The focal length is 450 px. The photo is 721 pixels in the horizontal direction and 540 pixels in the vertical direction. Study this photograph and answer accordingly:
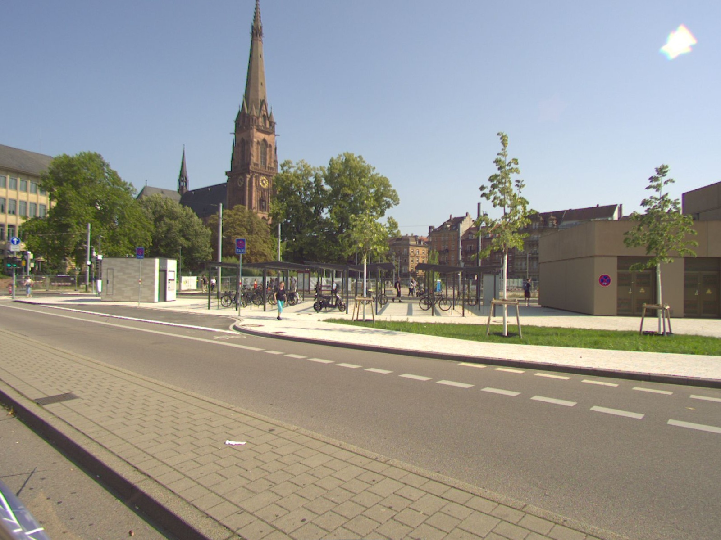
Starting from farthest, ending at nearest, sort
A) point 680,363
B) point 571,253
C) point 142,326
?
point 571,253, point 142,326, point 680,363

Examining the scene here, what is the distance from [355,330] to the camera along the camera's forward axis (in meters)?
14.5

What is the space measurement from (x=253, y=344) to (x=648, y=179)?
541 inches

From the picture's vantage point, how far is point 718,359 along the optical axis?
31.5ft

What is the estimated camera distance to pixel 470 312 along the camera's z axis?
24.9 meters

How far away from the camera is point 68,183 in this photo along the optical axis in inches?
2617

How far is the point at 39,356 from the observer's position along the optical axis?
298 inches

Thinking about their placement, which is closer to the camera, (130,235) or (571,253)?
(571,253)

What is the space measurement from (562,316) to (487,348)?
14065 millimetres

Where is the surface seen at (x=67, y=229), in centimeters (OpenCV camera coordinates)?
(-4529, -614, 6885)

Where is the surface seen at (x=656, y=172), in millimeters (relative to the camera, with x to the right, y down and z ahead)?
(9861, -3177, 15087)

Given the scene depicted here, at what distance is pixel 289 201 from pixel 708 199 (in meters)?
52.1

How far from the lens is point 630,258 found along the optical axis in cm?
2197

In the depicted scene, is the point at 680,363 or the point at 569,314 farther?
the point at 569,314

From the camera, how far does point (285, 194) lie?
70.5 meters

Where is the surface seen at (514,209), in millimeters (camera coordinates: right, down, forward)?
(4519, -1732, 13233)

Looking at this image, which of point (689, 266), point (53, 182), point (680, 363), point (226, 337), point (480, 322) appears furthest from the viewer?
point (53, 182)

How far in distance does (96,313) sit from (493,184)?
18.0 m

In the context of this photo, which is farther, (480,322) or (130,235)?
(130,235)

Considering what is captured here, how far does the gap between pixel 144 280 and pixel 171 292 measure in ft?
7.66

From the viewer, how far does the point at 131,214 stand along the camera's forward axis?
70.6 metres

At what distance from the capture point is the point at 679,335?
1533cm

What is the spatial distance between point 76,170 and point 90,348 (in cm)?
6967
